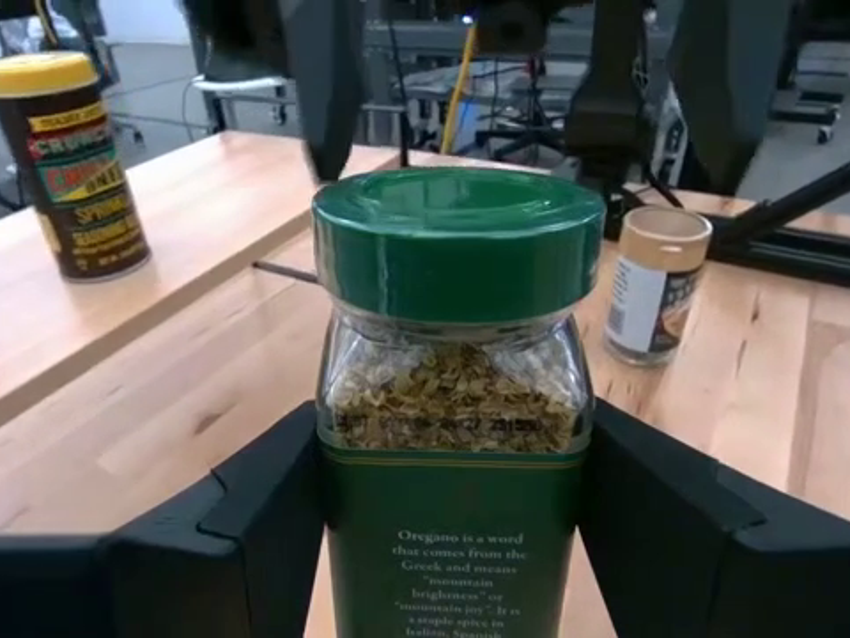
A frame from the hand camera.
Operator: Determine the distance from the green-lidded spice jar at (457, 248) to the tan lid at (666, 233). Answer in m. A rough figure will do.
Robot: 0.41 m
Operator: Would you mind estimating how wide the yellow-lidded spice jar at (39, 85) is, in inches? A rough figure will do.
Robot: 2 in
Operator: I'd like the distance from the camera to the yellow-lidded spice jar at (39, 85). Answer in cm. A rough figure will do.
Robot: 26 cm
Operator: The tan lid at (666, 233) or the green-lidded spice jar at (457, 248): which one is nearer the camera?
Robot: the green-lidded spice jar
